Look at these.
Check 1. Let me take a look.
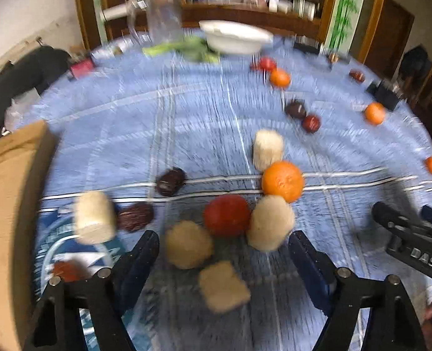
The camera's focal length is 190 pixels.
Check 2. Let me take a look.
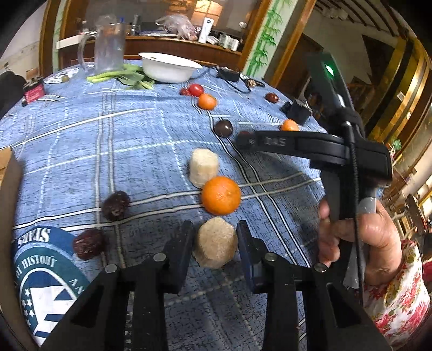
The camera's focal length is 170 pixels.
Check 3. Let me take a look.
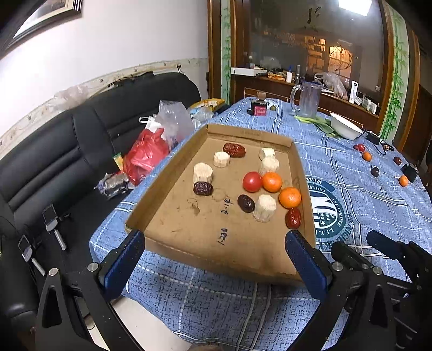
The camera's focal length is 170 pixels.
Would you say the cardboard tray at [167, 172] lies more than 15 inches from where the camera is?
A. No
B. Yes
A.
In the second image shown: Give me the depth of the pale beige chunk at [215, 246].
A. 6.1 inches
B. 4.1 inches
B.
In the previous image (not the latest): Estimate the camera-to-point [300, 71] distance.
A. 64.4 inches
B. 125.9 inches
B.
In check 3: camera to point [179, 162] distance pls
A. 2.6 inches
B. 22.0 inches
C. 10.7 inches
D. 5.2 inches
C.
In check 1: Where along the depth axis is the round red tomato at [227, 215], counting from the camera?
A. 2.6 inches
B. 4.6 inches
B.
